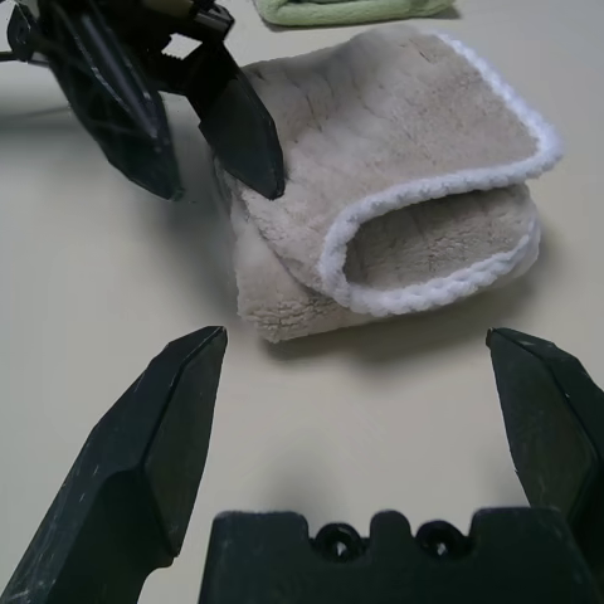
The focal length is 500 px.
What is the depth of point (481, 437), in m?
0.18
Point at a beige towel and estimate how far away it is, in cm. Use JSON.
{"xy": [410, 203], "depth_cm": 18.7}
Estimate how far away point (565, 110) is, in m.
0.34
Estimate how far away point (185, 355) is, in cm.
10.8
